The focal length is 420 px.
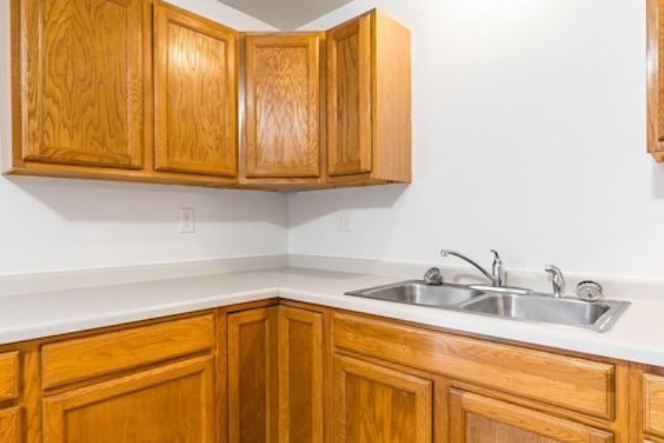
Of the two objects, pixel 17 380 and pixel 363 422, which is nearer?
pixel 17 380

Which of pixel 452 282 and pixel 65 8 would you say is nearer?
pixel 65 8

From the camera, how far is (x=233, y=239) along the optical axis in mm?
2361

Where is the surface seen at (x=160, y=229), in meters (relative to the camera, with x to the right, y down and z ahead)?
(-0.84, 0.04, 2.04)

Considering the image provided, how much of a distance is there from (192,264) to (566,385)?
169 centimetres

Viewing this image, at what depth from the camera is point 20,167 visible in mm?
1406

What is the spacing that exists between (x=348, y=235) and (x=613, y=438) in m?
1.49

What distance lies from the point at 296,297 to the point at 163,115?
93 cm

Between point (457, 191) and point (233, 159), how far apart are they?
1044mm

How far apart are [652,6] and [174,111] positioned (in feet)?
5.41

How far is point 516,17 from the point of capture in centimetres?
177

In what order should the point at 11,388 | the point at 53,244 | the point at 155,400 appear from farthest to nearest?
the point at 53,244
the point at 155,400
the point at 11,388

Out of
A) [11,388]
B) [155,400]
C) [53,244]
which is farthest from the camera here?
[53,244]

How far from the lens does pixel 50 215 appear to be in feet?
5.52

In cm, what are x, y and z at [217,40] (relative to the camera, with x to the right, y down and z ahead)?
(-53, -83, 194)

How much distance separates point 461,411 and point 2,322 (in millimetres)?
1365

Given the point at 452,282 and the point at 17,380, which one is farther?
the point at 452,282

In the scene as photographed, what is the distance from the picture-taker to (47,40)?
143cm

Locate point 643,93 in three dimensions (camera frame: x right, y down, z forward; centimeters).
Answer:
(104, -43, 148)

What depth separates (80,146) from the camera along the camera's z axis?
151cm

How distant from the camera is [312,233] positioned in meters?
2.54

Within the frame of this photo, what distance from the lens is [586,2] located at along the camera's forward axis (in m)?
1.60

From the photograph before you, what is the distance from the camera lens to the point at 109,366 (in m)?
1.30
